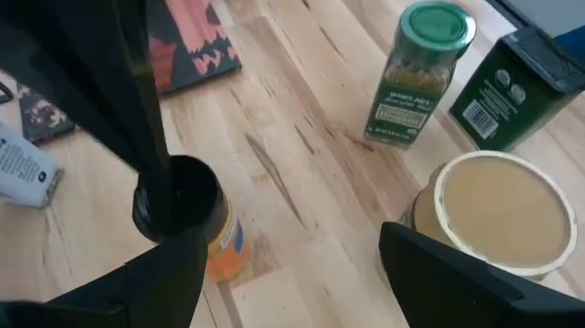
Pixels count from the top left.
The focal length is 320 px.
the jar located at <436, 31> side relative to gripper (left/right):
right
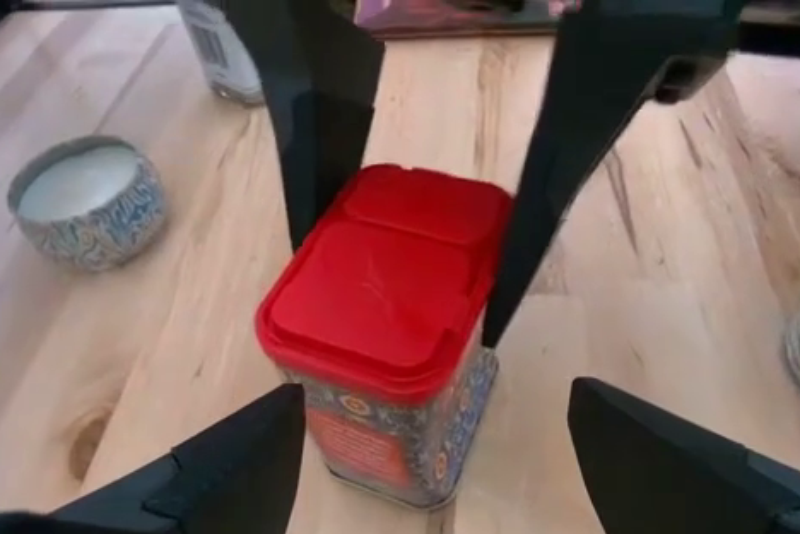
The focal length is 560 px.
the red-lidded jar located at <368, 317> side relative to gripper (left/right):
left
